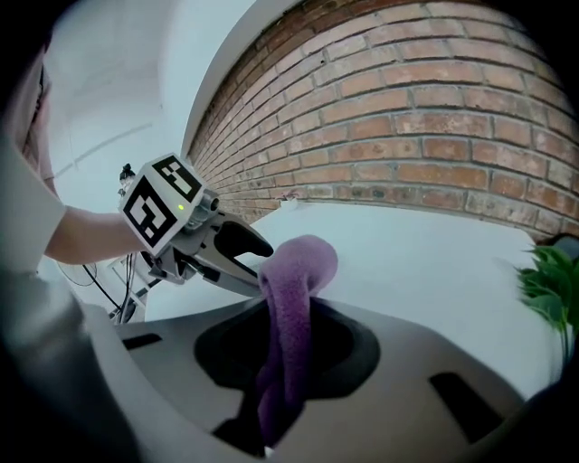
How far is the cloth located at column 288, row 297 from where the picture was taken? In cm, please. 8 centimetres
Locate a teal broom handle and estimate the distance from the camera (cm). Not in view
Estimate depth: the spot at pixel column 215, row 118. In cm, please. 66 centimetres
